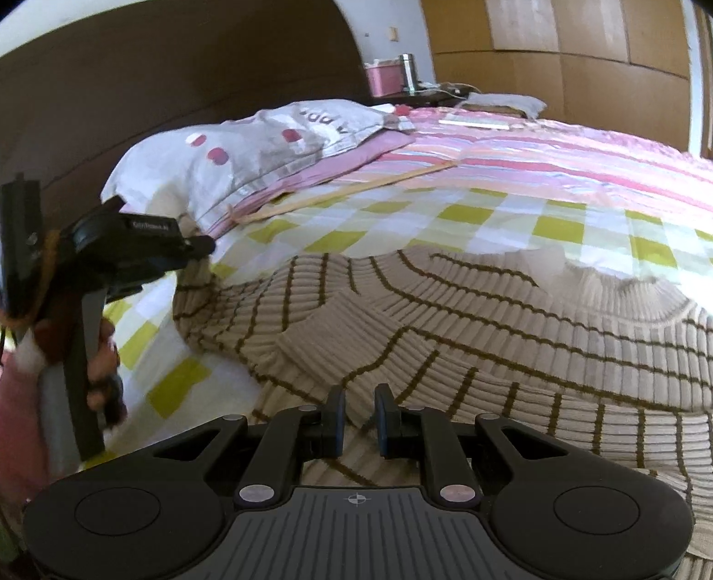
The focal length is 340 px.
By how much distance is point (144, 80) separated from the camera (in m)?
0.633

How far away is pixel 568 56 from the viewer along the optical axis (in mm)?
1317

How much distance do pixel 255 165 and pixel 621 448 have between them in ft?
1.903

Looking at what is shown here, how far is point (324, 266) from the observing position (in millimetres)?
278

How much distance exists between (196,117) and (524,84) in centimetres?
181.6

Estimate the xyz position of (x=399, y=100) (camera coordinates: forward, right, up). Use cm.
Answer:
(123.2, 17.2, 77.3)

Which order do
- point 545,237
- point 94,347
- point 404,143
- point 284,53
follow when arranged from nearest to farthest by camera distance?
point 94,347 < point 545,237 < point 404,143 < point 284,53

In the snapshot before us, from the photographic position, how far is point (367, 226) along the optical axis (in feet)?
1.291

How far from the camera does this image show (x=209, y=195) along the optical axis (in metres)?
0.469

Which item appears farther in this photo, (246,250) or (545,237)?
(246,250)

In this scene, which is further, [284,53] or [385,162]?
[284,53]

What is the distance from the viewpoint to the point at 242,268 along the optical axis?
36.9 cm

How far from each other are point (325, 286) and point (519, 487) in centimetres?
22.3

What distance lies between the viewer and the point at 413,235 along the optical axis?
35.4cm

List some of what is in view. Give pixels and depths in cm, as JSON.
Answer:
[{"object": "beige ribbed sweater", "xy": [450, 324], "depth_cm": 22.7}, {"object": "yellow-checked bedsheet", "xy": [472, 214], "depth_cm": 38.3}, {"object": "pink striped quilt", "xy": [541, 149], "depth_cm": 61.3}, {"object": "dark headboard", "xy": [174, 85], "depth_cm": 70.1}, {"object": "thin beige stick", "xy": [348, 191], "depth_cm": 54.4}]

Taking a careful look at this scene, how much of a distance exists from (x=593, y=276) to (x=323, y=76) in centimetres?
118.9

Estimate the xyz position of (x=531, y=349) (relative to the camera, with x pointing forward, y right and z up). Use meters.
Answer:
(0.194, 0.111, -0.037)

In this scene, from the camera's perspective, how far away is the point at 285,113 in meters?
0.677
